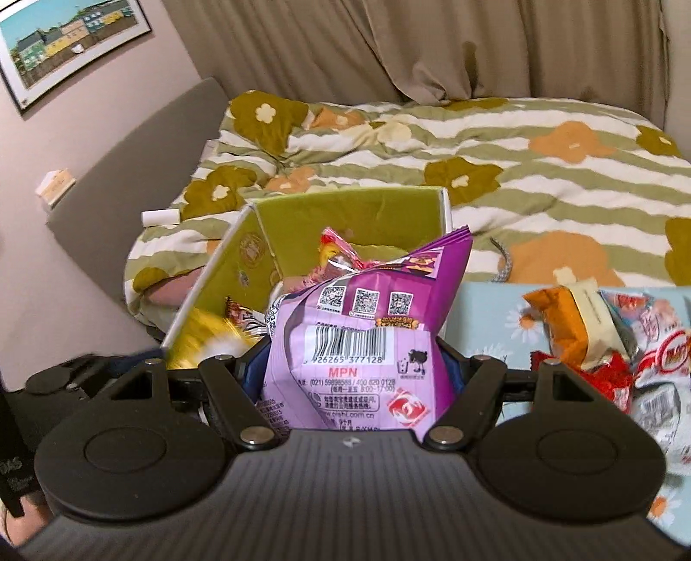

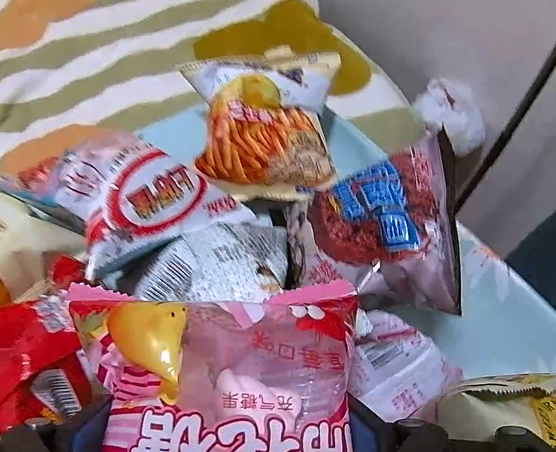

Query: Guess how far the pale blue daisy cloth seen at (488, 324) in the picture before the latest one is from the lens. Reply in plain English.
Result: The depth is 13.2 in.
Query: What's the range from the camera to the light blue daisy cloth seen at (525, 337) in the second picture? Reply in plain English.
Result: Somewhere near 9.6 in.
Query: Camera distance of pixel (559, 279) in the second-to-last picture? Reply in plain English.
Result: Roughly 20.4 in.
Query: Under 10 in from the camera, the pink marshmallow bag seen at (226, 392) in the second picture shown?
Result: Yes
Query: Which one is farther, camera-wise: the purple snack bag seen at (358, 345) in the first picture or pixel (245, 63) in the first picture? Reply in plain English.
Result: Looks like pixel (245, 63) in the first picture.
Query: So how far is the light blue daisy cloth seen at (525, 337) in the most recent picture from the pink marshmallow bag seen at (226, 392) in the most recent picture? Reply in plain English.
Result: It's about 8.0 in.
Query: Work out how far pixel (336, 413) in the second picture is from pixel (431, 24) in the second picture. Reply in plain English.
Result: Close to 34.5 in.
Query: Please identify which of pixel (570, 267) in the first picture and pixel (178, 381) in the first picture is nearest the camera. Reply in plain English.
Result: Pixel (178, 381) in the first picture is closest.
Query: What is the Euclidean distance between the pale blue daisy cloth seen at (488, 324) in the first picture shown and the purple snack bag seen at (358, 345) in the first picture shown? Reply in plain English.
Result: Estimated: 11.1 in.
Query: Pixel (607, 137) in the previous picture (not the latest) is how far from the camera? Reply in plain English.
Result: Depth: 27.5 in.
